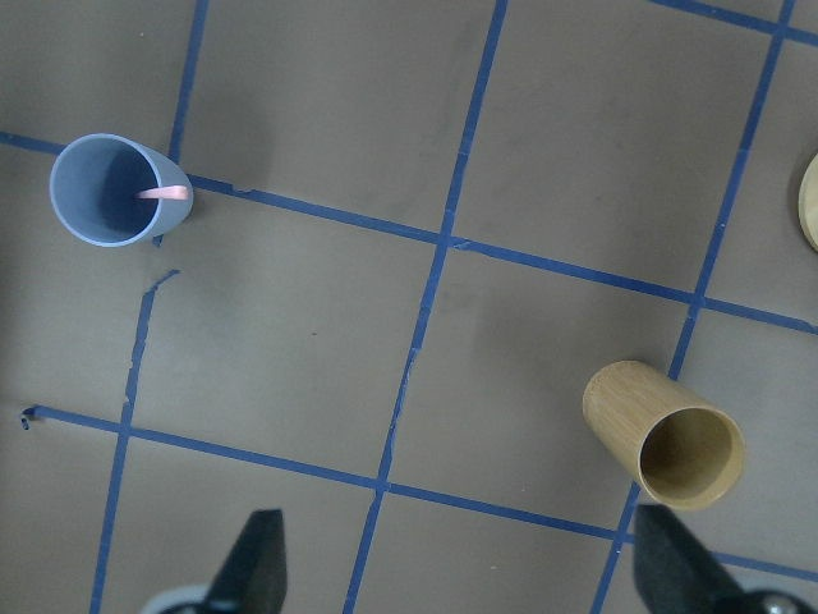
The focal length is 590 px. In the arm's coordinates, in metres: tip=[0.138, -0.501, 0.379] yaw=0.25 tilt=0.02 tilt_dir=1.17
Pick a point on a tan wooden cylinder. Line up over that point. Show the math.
Tan wooden cylinder: at (680, 447)
Where the gripper would land: (420, 332)
Offset right in the picture ~ 0.206 m
Offset up in the picture ~ -0.088 m
Picture right, in the arm's axes = (cos(yaw), sin(yaw)) = (cos(0.25), sin(0.25)) = (0.969, 0.247)
Picture up, in the arm's axes = (-sin(yaw), cos(yaw)) = (-0.247, 0.969)
Move = offset right * picture right + offset up * picture up = 0.206 * (0.969, 0.247) + (-0.088) * (-0.247, 0.969) = (0.221, -0.034) m
Target = tip + move = (0.138, -0.501) + (0.221, -0.034) = (0.359, -0.535) m
Length of the move = sqrt(0.221**2 + (-0.034)**2) = 0.224 m
Lined up to begin with (within 0.02 m)? 0.224 >= 0.02, so no
